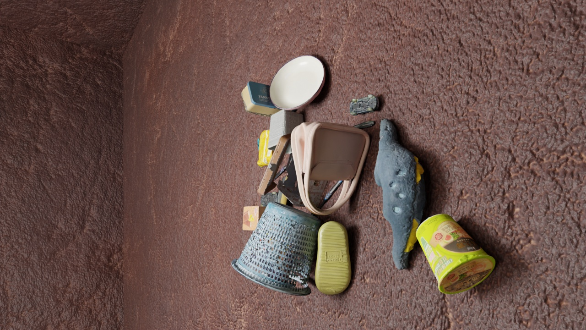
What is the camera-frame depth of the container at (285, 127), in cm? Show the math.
Edges: (268, 147), (303, 114)
Actual span across the line of sight ≈ 15.0 cm
Span in the image = √((303 − 268)² + (147 − 114)²) = 48 px
Focal length ≈ 420 px
Depth = focal length × actual span / span in the image = 420 × 15.0 / 48 = 131.2 cm
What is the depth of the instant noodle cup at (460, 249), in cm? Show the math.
Edges: (419, 224), (479, 283)
Actual span across the line of sight ≈ 16.1 cm
Span in the image = √((479 − 419)² + (283 − 224)²) = 84 px
Depth = focal length × actual span / span in the image = 420 × 16.1 / 84 = 80.5 cm
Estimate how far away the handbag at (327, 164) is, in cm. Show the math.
Edges: (328, 122), (328, 214)
Actual span across the line of sight ≈ 23.1 cm
Span in the image = 214 − 122 = 92 px
Depth = focal length × actual span / span in the image = 420 × 23.1 / 92 = 105.5 cm
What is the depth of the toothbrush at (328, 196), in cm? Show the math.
Edges: (341, 180), (318, 208)
Actual span across the line of sight ≈ 10.0 cm
Span in the image = √((341 − 318)² + (208 − 180)²) = 36 px
Depth = focal length × actual span / span in the image = 420 × 10.0 / 36 = 116.7 cm
